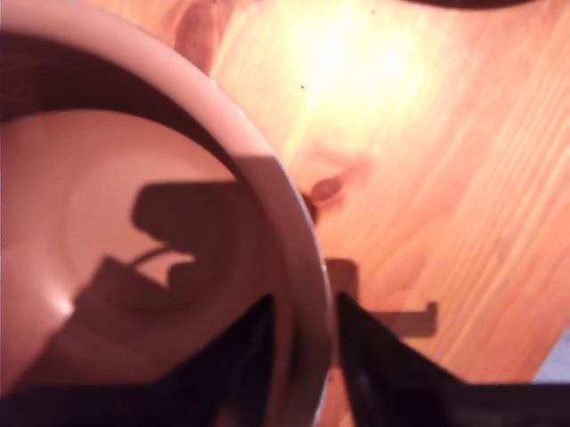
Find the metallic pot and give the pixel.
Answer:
[107, 161]

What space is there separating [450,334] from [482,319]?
18 millimetres

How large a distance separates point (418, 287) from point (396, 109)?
9.2cm

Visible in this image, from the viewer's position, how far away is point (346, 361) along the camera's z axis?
0.112 meters

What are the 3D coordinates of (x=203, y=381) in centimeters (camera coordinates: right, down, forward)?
(-1.7, 3.3, 8.0)

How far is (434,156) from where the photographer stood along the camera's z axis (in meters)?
0.195

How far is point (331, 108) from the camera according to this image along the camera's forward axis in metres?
0.188

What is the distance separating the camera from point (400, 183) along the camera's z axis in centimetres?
19.8

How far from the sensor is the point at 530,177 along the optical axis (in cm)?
19.8

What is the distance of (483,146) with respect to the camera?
194 mm

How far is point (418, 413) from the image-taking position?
0.064 m

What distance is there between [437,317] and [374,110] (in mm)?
113

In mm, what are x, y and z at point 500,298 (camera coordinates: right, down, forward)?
(111, 45, 211)

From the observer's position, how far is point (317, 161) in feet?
0.635

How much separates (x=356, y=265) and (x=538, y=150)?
10.3cm
